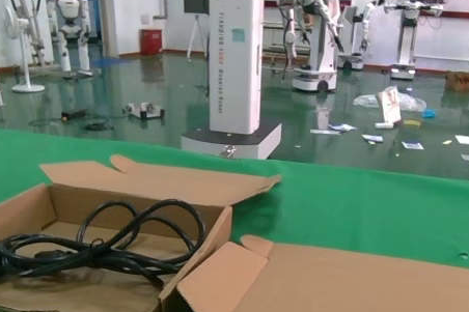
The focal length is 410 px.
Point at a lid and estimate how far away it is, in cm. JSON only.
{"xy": [209, 188], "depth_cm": 60.1}
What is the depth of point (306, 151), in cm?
325.6
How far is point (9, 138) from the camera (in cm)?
83.6
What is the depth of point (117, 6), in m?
6.279
